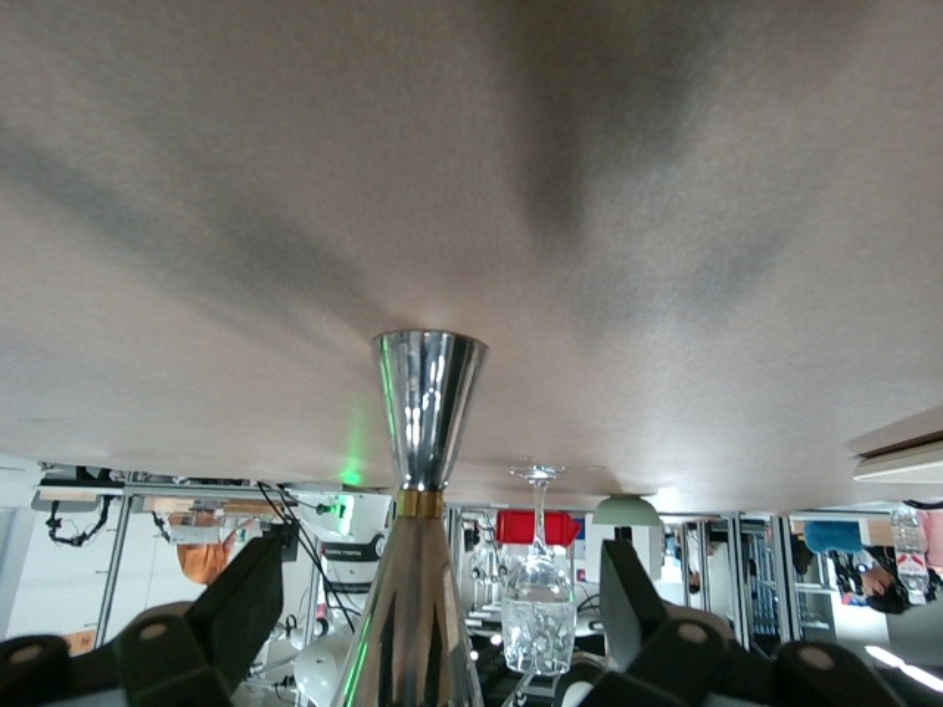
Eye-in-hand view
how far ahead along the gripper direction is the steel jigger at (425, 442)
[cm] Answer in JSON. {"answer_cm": 2.0}
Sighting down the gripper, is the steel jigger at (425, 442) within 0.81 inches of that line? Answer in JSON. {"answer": false}
